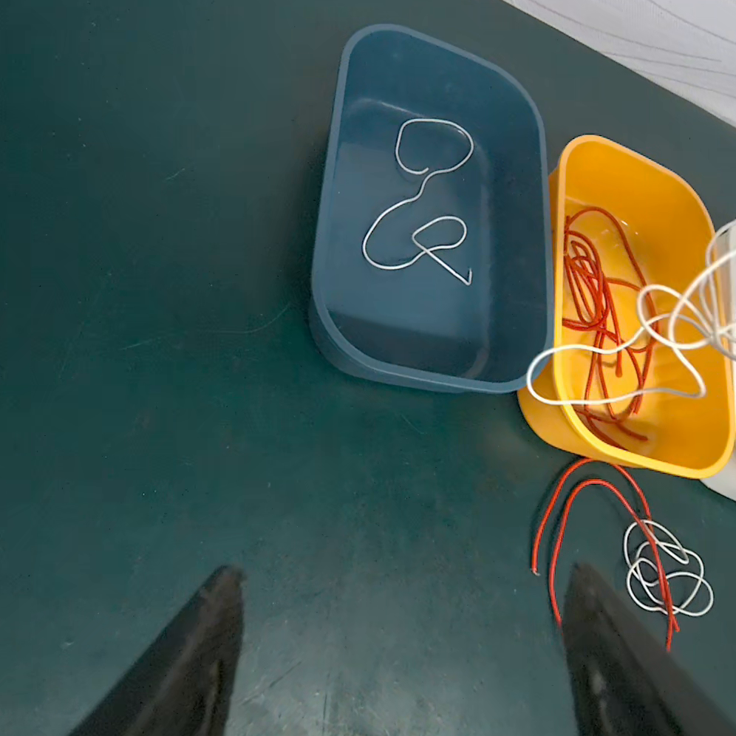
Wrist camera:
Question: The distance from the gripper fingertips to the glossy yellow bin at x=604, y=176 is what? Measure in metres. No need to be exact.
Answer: 0.42

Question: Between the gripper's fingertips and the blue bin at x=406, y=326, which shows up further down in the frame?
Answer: the gripper's fingertips

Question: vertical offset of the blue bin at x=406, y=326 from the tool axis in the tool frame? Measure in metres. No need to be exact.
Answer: down: 0.08

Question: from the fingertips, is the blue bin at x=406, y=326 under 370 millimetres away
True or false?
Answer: true

